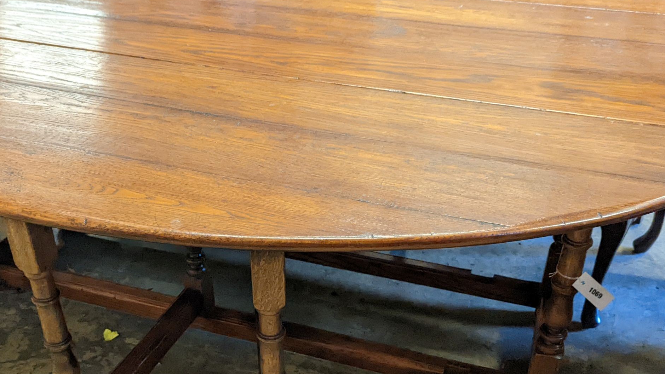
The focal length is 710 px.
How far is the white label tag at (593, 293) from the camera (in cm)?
114.6
